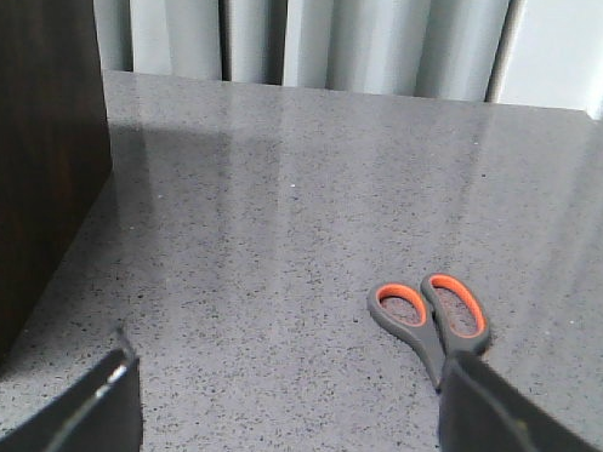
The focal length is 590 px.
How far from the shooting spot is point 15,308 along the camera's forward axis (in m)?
0.356

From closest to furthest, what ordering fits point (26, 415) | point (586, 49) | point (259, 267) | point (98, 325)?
point (26, 415), point (98, 325), point (259, 267), point (586, 49)

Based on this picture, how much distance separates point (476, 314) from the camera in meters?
0.402

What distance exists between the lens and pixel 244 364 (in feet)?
1.190

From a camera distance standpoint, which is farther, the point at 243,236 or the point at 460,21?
the point at 460,21

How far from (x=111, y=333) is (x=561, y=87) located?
0.603 meters

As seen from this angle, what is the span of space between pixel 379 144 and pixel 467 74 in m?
0.186

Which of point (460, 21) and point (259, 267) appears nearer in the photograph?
point (259, 267)

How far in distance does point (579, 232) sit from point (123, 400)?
0.492m

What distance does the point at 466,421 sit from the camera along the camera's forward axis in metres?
0.101

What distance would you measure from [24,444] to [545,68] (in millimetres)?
743

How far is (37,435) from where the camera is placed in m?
0.081

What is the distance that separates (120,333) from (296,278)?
129mm

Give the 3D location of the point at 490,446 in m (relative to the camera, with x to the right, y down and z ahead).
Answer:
(0.029, 0.034, 0.092)

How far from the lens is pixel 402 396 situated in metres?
0.351

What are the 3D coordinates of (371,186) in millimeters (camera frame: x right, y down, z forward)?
(66, -37, 553)

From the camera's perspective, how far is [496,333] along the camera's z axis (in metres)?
0.400

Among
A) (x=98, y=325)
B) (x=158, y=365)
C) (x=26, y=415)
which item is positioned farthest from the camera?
(x=98, y=325)

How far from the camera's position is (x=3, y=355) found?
347 millimetres

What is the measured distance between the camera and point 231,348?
37.2 centimetres

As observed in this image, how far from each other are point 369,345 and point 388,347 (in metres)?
0.013

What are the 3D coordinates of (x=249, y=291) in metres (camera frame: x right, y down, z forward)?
(-0.037, 0.046, 0.418)

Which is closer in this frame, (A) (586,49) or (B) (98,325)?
(B) (98,325)
